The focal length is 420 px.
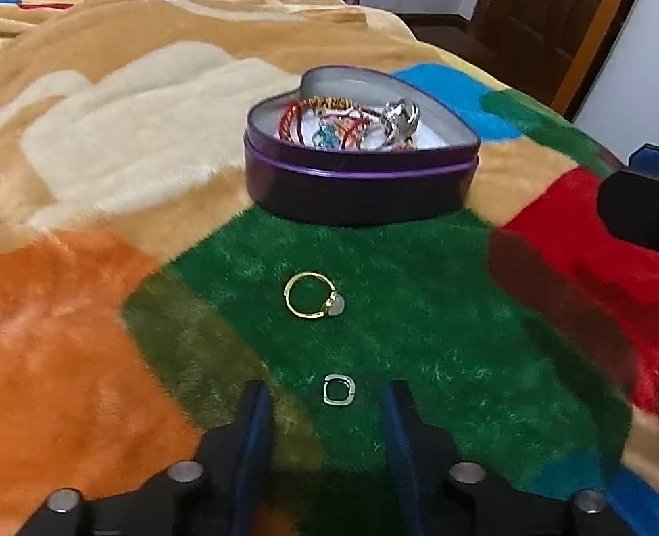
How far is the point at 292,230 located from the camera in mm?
168

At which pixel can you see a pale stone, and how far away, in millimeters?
(338, 304), 147 millimeters

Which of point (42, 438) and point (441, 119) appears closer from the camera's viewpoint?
point (42, 438)

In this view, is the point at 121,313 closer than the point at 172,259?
Yes

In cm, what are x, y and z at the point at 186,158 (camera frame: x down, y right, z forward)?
(-5.5, -7.1, 19.5)

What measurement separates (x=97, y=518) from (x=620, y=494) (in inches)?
6.13

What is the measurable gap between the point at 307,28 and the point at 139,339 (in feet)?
0.986

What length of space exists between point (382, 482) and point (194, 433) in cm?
5.5

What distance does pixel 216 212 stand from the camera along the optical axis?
0.171m

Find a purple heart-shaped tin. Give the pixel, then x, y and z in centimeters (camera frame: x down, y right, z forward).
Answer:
(361,185), at (-3.1, 1.2, 15.6)

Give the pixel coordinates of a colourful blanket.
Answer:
[23, 361]

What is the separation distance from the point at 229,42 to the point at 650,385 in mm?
336

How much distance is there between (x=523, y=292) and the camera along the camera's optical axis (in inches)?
6.18

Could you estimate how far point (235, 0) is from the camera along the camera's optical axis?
538 millimetres

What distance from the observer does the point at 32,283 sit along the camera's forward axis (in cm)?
12.8

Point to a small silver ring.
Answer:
[332,390]

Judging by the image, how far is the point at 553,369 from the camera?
0.135 meters

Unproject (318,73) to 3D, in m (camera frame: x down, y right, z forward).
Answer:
(-0.103, -0.006, 0.203)

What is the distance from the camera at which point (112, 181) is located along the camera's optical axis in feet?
0.594

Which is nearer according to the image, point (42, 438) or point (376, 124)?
point (42, 438)

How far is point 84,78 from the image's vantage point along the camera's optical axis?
22.7 cm
